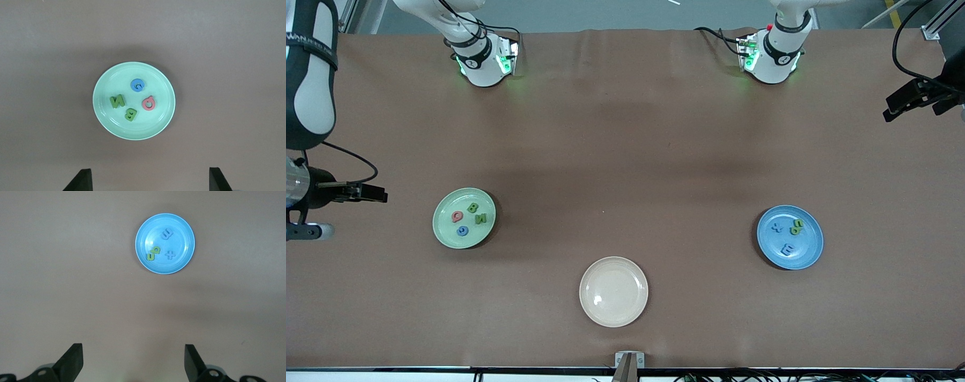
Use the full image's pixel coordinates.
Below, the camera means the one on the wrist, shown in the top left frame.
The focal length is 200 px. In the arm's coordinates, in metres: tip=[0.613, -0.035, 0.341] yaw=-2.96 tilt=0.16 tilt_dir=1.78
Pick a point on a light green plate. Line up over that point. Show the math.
Light green plate: at (160, 121)
Where the gripper would land: (157, 85)
Error right in the picture ≈ 0.006 m
Error up in the picture ≈ -0.093 m
Picture right, in the arm's axes = (cos(yaw), sin(yaw)) = (cos(-2.96), sin(-2.96)) = (-0.984, -0.181)
Picture up, in the arm's axes = (-sin(yaw), cos(yaw)) = (0.181, -0.984)
Move = error right × picture right + error up × picture up = 0.006 × (-0.984, -0.181) + (-0.093) × (0.181, -0.984) = (-0.023, 0.090) m
New position = tip + move = (0.613, -0.035) + (-0.023, 0.090) = (0.590, 0.055) m
Length of the move = √((-0.023)² + 0.090²) = 0.093 m
Lined up before moving (within 0.02 m)? 0.093 ≥ 0.02, so no
